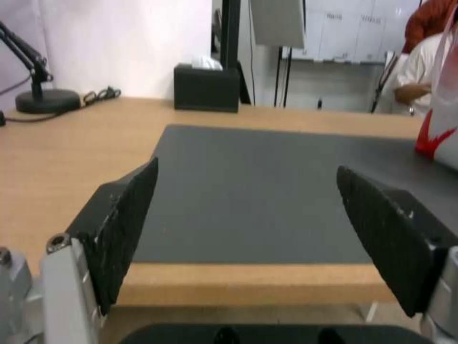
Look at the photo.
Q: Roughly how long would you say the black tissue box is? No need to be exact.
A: 199 mm
